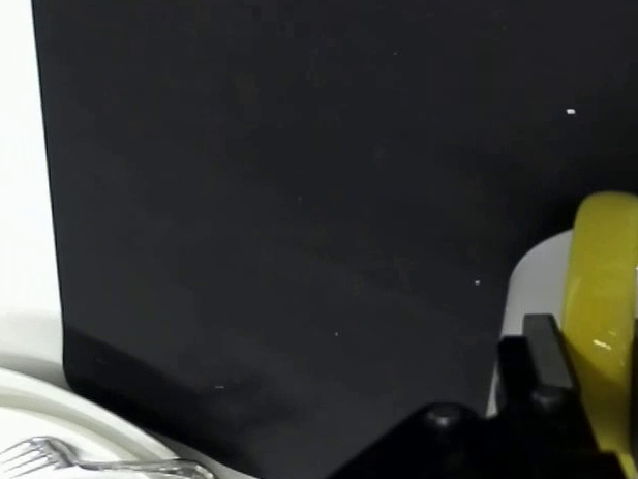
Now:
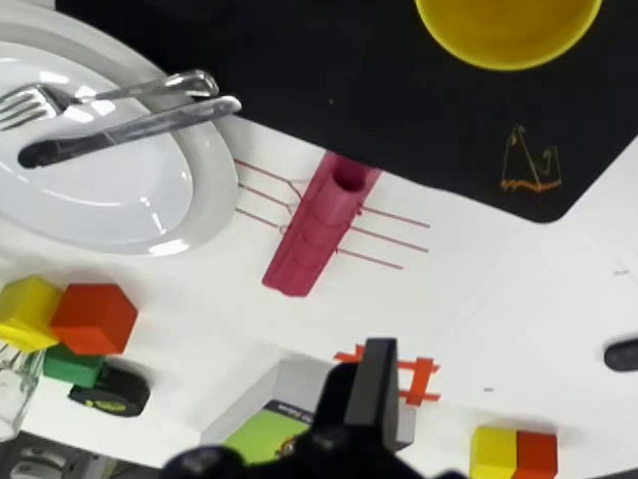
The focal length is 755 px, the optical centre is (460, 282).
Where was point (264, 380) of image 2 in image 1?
out of view
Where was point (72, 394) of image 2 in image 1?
out of view
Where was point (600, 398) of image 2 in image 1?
out of view
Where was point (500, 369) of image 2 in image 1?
out of view
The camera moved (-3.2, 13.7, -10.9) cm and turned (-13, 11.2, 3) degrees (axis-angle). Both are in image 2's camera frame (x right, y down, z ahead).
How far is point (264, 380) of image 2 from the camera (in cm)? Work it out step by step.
Match in image 1: out of view, so can't triangulate
Depth by eye ~ 79.1 cm
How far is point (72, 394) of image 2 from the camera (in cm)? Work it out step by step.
Match in image 1: out of view, so can't triangulate
Depth by eye ~ 79.2 cm
